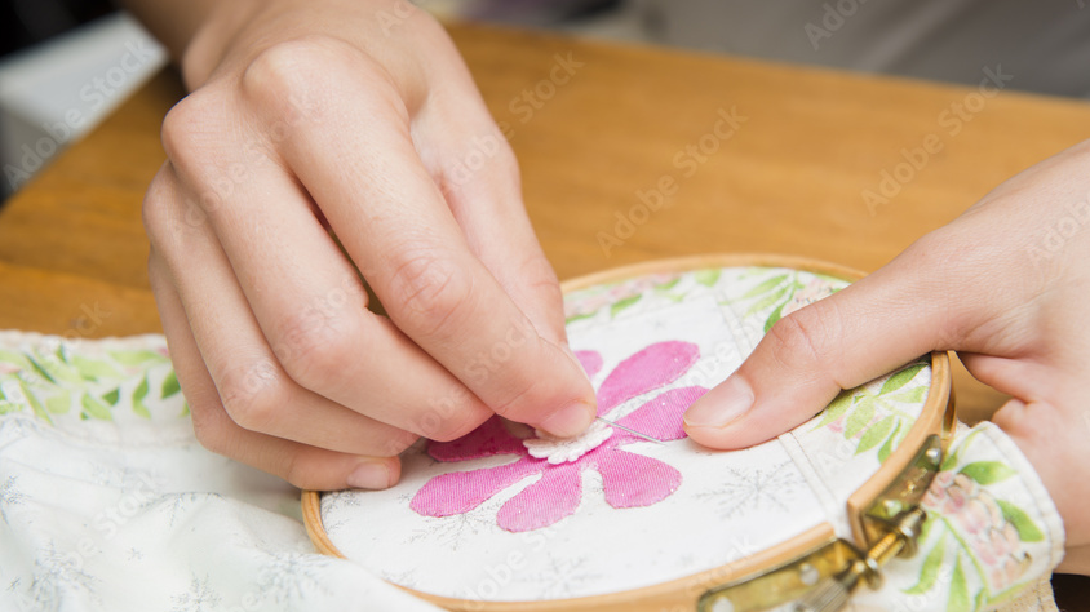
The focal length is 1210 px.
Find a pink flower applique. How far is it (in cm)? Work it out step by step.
Position in the image: (576, 452)
Edges: (421, 514), (705, 390)
Span in the image = sqrt((705 - 421)**2 + (514 - 390)**2) = 310 px
Actual span ~ 7.6 cm
Distance = focal length * actual span / span in the image = 1210 * 7.6 / 310 = 29.7 cm
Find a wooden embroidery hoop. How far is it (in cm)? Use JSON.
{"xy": [740, 579], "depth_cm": 24.1}
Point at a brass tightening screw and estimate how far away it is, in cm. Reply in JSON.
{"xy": [859, 572], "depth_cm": 24.2}
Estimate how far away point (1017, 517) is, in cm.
25.2
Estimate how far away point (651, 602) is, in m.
0.242
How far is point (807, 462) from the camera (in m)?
0.265
